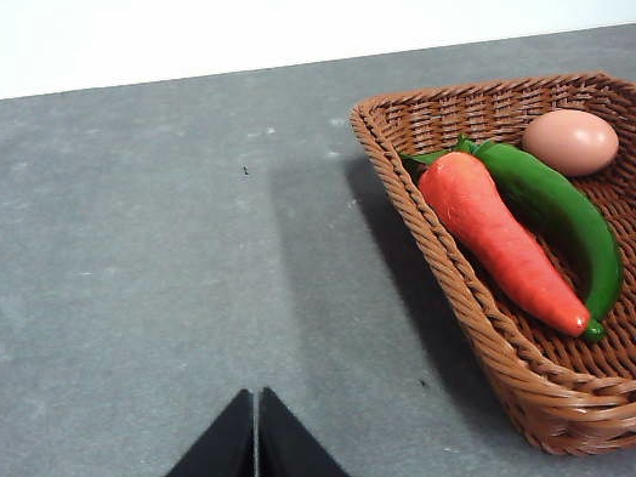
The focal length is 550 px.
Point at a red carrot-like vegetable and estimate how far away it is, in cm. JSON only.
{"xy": [456, 186], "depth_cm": 32.2}
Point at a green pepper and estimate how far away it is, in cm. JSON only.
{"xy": [548, 203], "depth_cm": 31.9}
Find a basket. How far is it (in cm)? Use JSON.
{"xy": [564, 389], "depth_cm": 18.0}
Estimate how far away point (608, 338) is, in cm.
26.2
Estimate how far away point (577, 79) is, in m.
0.402
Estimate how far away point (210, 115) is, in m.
0.594
